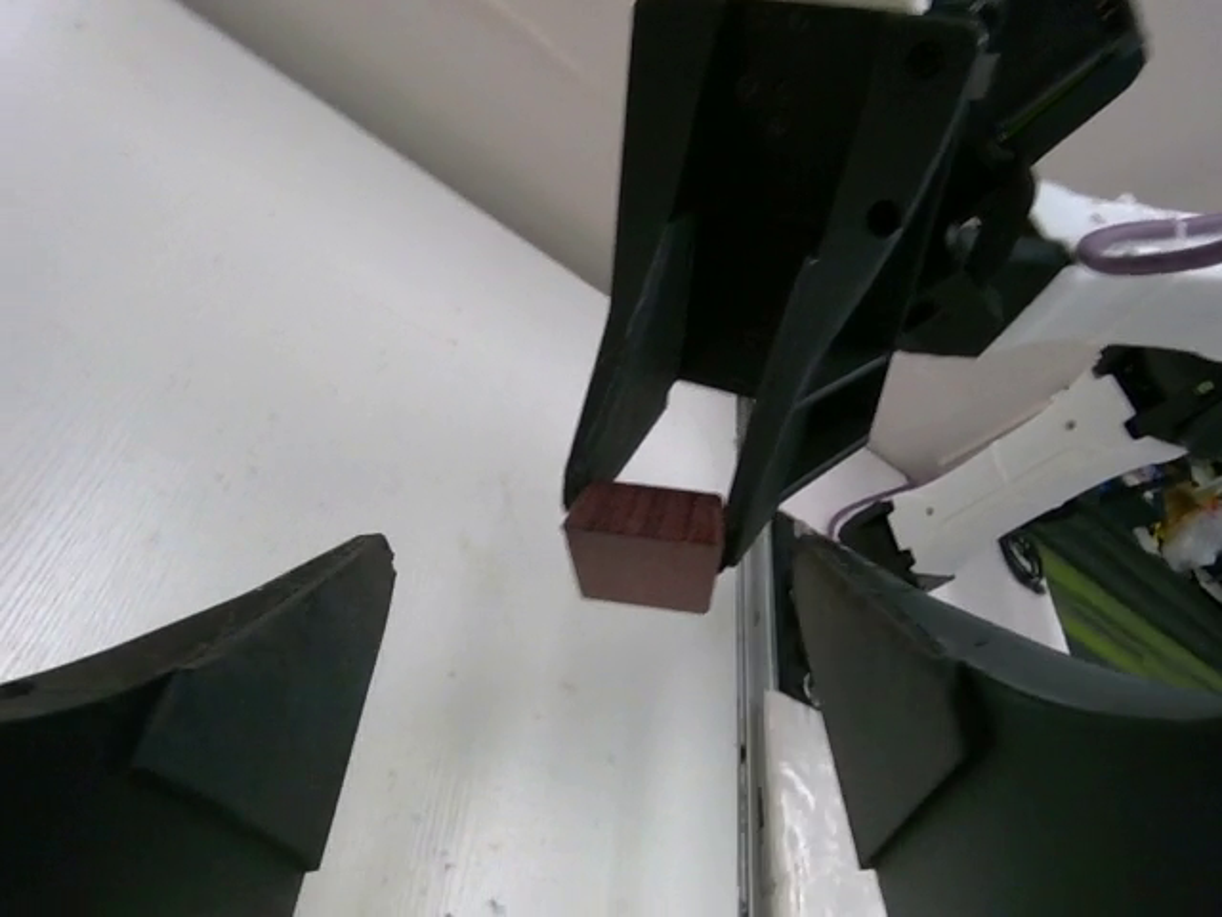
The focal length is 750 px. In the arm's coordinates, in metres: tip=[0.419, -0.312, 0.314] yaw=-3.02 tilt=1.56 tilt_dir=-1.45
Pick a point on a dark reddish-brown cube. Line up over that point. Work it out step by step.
Dark reddish-brown cube: pixel (646, 545)
Going straight down, the gripper lands at: (587, 550)
Offset right in the picture ≈ 0.003 m
Offset up in the picture ≈ -0.005 m
Picture right, in the arm's axes = (cos(yaw), sin(yaw)) = (cos(-3.02), sin(-3.02)) = (-0.993, -0.121)
Picture up, in the arm's axes = (-sin(yaw), cos(yaw)) = (0.121, -0.993)
Move = offset right × picture right + offset up × picture up = 0.003 × (-0.993, -0.121) + (-0.005) × (0.121, -0.993) = (-0.004, 0.005) m
Target = tip + move = (0.419, -0.312) + (-0.004, 0.005) = (0.415, -0.307) m
Distance to move = √((-0.004)² + 0.005²) = 0.006 m
Lined up before moving (within 0.02 m)? 0.006 < 0.02, so yes
